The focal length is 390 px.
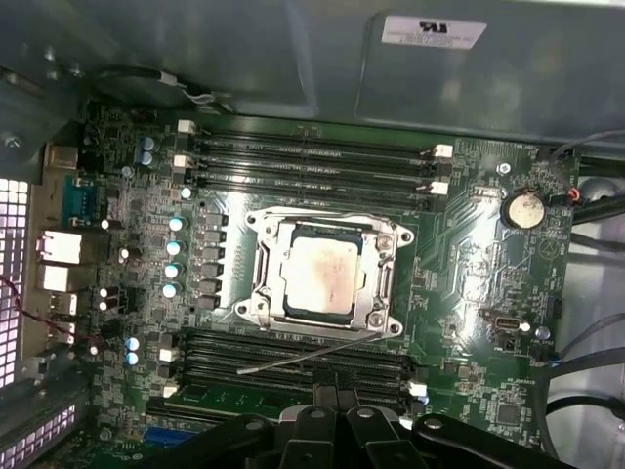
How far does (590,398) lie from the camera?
0.773ft

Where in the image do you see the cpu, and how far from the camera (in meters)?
(320,275), 0.231 meters

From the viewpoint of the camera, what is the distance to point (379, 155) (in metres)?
0.23

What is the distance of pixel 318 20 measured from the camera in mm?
124

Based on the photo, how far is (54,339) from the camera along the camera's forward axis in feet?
0.77

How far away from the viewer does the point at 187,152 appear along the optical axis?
23.0 cm

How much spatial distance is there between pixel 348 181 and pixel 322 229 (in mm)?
33

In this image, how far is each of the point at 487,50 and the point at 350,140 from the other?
0.11 m

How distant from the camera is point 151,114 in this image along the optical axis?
241 mm

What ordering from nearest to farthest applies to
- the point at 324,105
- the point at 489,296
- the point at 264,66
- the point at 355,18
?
1. the point at 355,18
2. the point at 264,66
3. the point at 324,105
4. the point at 489,296

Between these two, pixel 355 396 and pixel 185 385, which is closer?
pixel 355 396

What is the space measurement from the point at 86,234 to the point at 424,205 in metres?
0.20

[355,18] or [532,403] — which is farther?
[532,403]

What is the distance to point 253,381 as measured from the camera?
0.24 m

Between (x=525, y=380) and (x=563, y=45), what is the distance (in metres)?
0.19

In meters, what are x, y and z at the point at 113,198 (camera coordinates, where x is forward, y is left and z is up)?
(0.246, 0.127, 0.026)

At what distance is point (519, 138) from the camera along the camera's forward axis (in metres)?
0.23

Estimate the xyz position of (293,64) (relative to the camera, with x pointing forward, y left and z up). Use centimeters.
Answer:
(16.2, 0.8, 7.3)
